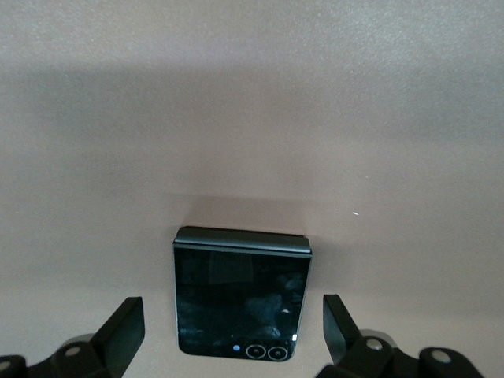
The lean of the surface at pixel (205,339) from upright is 88 degrees.
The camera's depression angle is 68 degrees.
